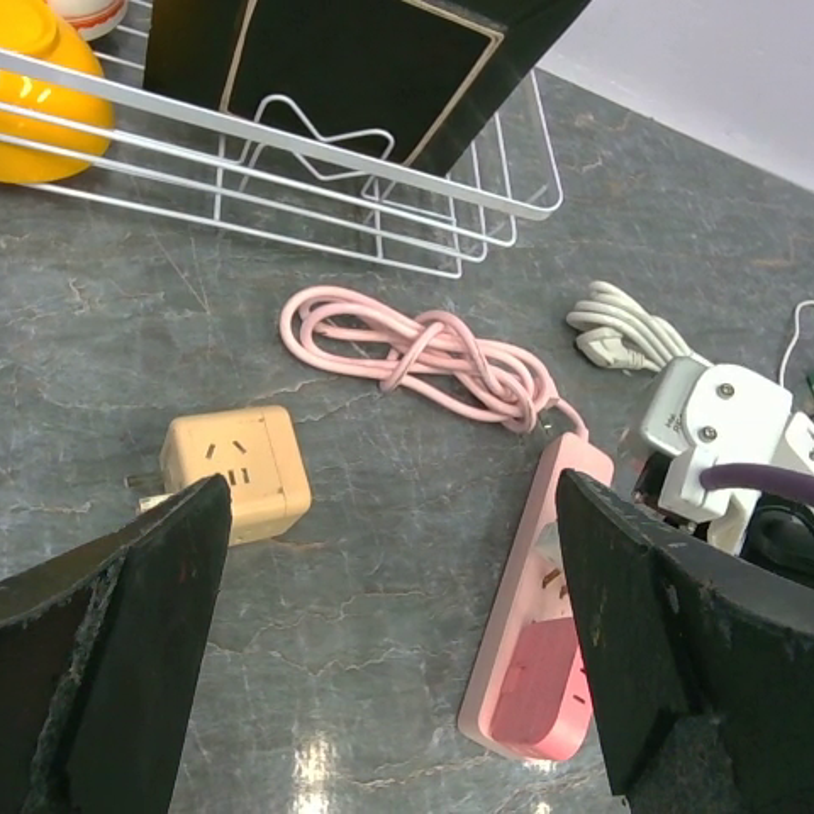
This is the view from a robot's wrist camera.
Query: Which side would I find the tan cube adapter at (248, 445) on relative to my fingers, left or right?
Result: Left, as far as I can tell.
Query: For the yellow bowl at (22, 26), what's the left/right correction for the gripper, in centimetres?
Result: Should be 18.6 cm left.
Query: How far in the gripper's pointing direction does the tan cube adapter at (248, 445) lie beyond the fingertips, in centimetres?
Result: Roughly 10.6 cm ahead of the tips.
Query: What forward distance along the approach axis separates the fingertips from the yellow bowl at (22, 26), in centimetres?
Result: 27.5 cm ahead.
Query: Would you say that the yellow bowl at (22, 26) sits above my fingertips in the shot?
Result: Yes.
